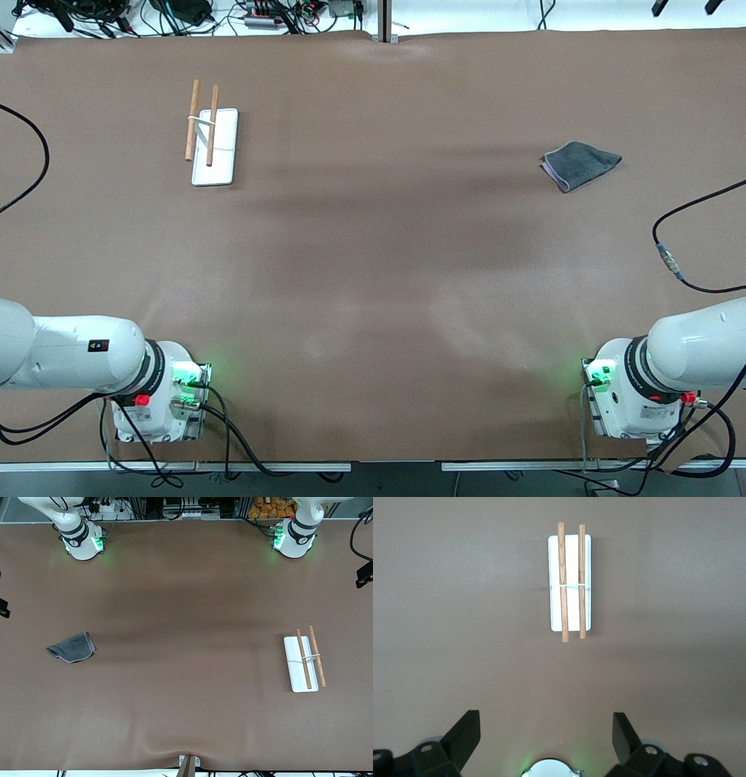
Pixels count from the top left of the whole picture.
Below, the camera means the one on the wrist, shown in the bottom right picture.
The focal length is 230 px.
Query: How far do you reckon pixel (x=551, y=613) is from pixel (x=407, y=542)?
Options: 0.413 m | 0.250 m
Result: 0.413 m
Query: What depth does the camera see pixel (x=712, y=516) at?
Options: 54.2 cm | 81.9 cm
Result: 54.2 cm
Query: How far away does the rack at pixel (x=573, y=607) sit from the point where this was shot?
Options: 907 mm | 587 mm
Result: 587 mm
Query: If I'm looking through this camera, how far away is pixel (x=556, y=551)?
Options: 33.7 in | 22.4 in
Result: 22.4 in
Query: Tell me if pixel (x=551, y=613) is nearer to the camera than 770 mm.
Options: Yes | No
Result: Yes
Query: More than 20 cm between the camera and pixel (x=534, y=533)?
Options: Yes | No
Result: Yes
